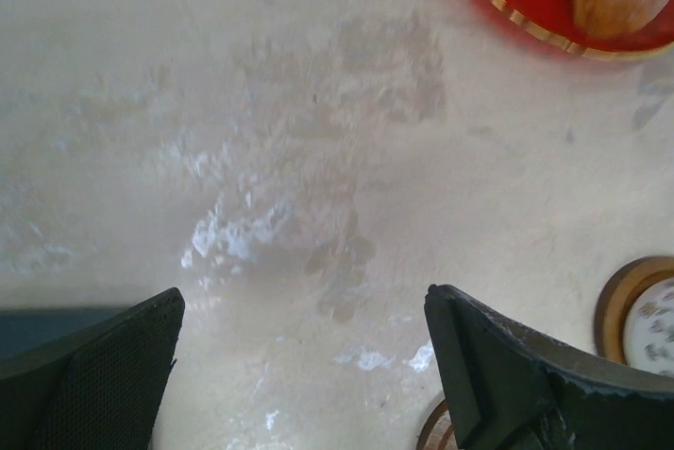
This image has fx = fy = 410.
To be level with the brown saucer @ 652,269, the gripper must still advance 8.8 centimetres.
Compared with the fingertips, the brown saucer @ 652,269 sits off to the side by 23.5 centimetres right.
